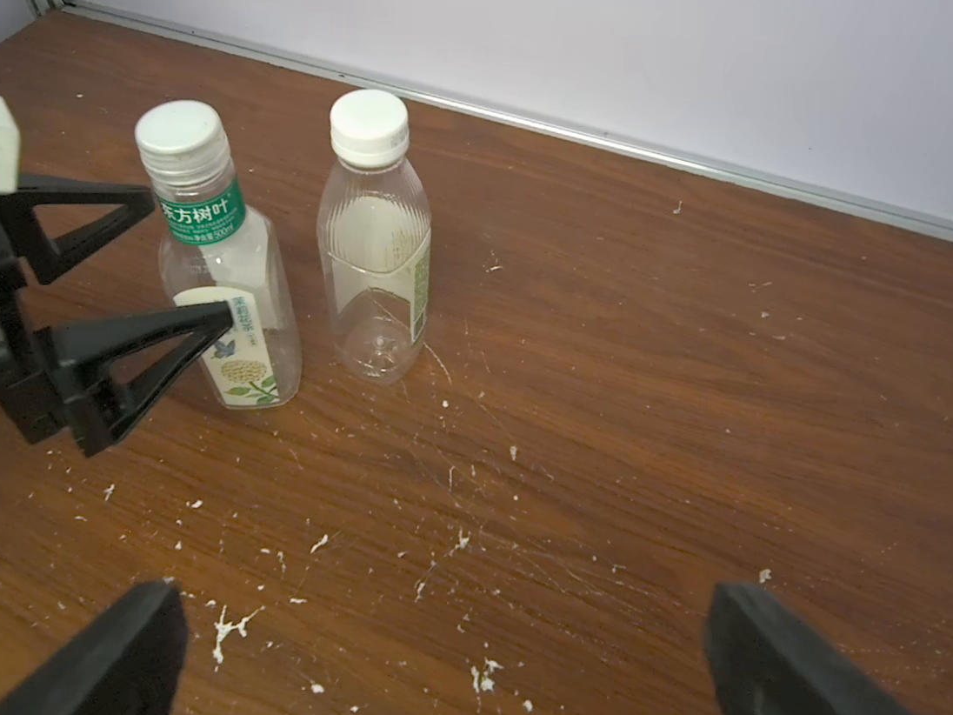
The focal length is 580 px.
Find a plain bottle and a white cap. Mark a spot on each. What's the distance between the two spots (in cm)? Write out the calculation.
Plain bottle: pixel (376, 215), depth: about 32.7 cm
White cap: pixel (370, 116), depth: about 30.9 cm
Gap across the image: about 4.7 cm
Depth gap = 32.7 - 30.9 = 1.8 cm
Total distance = sqrt(gap across the image^2 + depth gap^2) = sqrt(4.7^2 + 1.8^2) = 5.0 cm
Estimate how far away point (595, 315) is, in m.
0.503
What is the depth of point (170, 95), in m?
0.672
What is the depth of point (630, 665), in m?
0.337
